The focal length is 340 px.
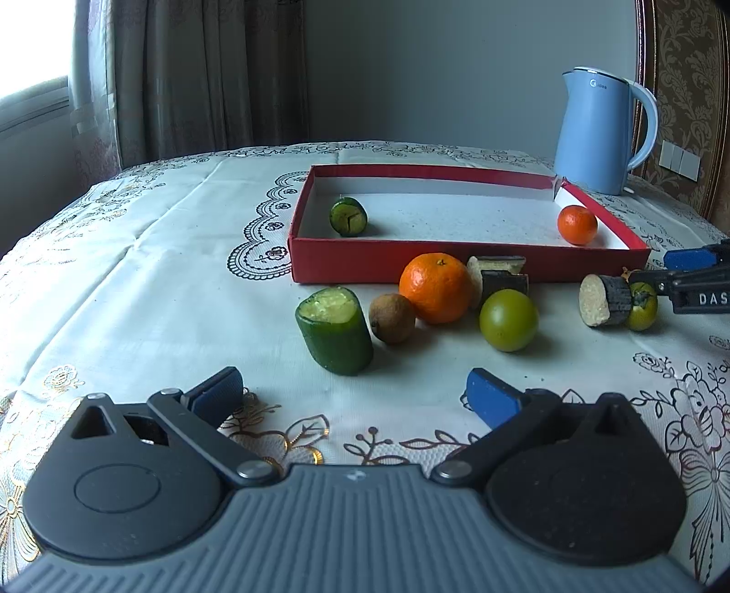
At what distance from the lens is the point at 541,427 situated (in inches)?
2.94

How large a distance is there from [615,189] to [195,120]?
98.5cm

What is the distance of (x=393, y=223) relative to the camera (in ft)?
0.994

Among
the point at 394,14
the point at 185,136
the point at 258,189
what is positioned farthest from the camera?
the point at 394,14

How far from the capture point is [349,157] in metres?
0.525

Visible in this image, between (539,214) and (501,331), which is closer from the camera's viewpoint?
(501,331)

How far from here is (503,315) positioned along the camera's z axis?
164mm

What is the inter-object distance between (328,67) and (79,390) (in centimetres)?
133.9

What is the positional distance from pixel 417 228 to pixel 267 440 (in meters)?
0.223

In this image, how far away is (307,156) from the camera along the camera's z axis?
1.730ft

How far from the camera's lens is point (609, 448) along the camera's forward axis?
0.180 ft

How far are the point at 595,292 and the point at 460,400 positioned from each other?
0.409 ft

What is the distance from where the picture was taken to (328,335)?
0.151 metres

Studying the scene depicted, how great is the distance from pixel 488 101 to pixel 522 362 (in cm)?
116.4

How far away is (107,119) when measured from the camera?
0.544m

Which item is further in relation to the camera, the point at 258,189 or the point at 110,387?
the point at 258,189

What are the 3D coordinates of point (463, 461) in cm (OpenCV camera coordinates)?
(2.3, 3.6, 6.3)

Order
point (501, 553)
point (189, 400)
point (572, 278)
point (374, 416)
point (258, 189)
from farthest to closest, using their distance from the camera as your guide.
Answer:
point (258, 189) → point (572, 278) → point (374, 416) → point (189, 400) → point (501, 553)

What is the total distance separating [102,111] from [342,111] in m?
0.891

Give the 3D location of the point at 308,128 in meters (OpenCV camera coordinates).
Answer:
(-0.193, -0.660, 1.269)

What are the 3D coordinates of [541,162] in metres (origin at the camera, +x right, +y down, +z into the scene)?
(0.387, -0.266, 0.598)

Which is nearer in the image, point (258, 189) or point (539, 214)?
point (539, 214)

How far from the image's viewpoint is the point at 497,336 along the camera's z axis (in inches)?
6.49
